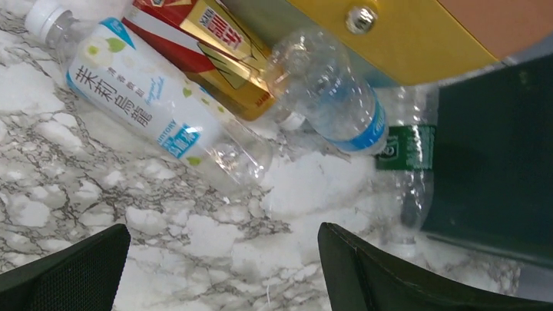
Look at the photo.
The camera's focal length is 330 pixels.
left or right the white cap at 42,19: left
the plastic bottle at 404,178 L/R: right
